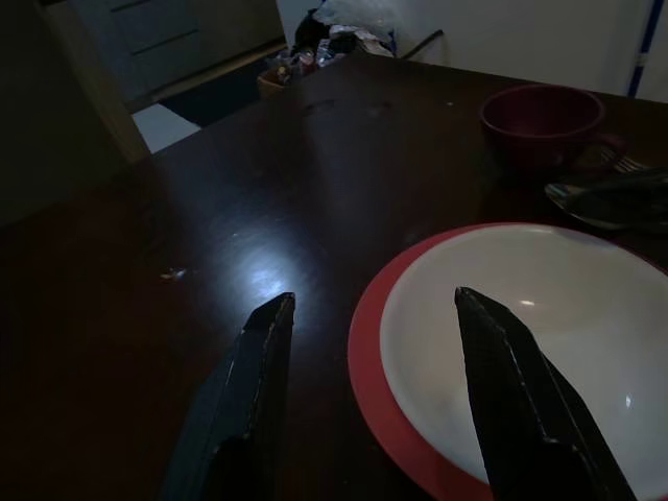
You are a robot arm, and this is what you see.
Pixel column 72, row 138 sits 86 cm from the camera.
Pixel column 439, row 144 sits 45 cm from the camera.
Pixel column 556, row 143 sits 33 cm from the camera.
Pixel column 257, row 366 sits 8 cm from the camera.
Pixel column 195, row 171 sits 51 cm from the camera.
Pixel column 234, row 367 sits 8 cm from the camera.
